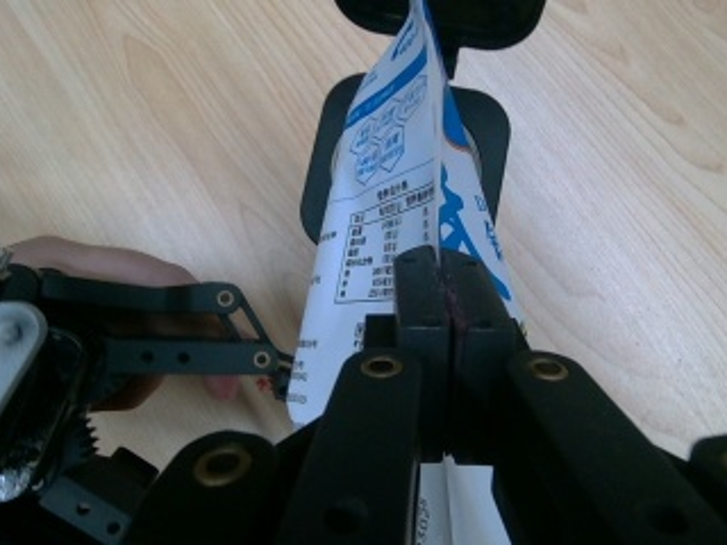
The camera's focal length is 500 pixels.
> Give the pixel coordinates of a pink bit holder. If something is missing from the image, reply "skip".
skip
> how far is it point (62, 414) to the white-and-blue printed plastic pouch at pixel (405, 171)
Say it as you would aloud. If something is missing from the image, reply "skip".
five inches
